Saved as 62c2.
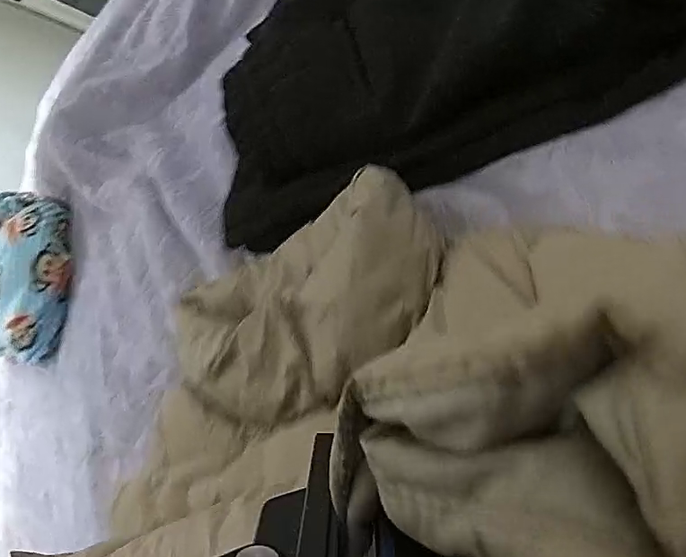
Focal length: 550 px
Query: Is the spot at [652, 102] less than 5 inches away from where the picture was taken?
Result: No.
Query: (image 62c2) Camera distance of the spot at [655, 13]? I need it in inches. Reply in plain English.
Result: As far as I can tell, the spot at [655, 13] is 10.3 inches from the camera.
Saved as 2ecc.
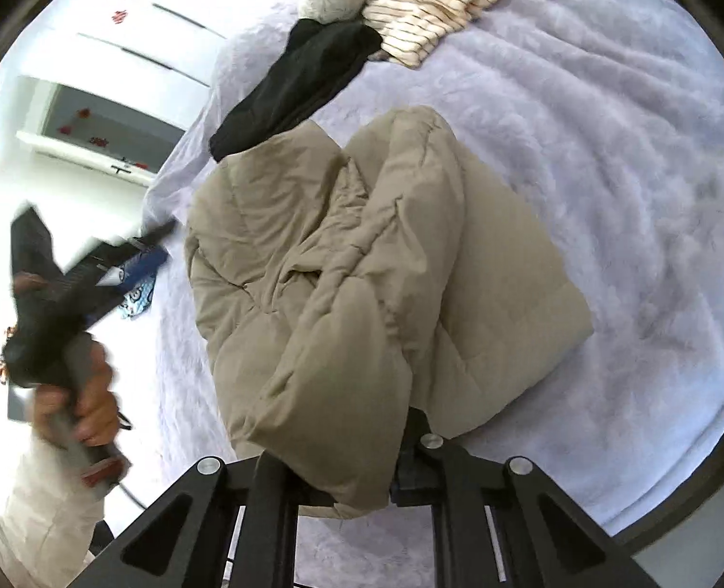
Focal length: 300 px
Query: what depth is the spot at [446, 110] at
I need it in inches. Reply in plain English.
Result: The distance between the lens and the spot at [446, 110] is 9.5 inches.
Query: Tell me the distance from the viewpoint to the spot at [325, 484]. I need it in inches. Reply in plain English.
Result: Seen from the camera, the spot at [325, 484] lies at a depth of 2.6 inches.
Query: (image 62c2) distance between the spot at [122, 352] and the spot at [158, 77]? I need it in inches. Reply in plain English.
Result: Between the spot at [122, 352] and the spot at [158, 77], the distance is 14.3 inches.
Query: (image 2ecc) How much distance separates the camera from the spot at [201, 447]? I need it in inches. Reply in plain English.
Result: The camera sees the spot at [201, 447] at a depth of 15.3 inches.
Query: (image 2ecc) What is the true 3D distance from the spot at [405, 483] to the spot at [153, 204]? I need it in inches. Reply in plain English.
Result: Going straight from the spot at [405, 483] to the spot at [153, 204] covers 39.6 inches.
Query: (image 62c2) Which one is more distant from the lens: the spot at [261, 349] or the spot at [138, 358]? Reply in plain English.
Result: Depth comparison of the spot at [261, 349] and the spot at [138, 358]: the farther is the spot at [138, 358].
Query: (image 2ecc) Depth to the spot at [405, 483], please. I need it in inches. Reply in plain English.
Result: The spot at [405, 483] appears at a camera distance of 2.6 inches.
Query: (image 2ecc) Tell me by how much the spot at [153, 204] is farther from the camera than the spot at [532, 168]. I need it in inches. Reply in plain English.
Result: Along the optical axis, the spot at [153, 204] lies beyond the spot at [532, 168] by 21.6 inches.
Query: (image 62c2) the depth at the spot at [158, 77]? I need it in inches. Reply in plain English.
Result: The depth of the spot at [158, 77] is 26.4 inches.
